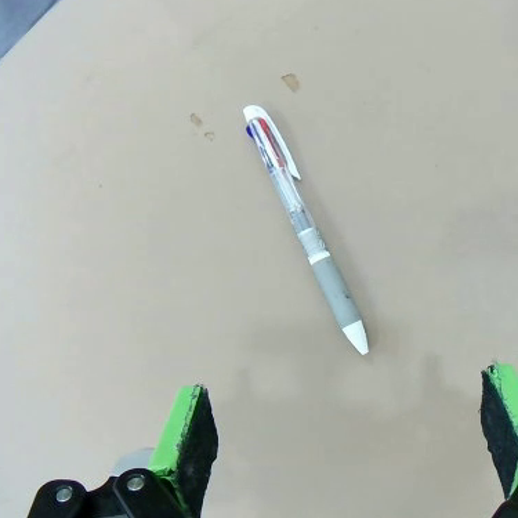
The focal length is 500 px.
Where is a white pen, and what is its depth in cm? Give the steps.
Position in the image: (304, 228)
Opposite edges: (251, 105), (366, 353)
Apparent span = √((366 - 251)² + (353 - 105)²) = 273 px
Physical span ≈ 14.2 cm
Distance from the camera = focal length · physical span / apparent span = 500 · 14.2 / 273 = 26.0 cm
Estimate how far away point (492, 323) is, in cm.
23.5
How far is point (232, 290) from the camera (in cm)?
25.9
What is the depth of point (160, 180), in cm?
27.3
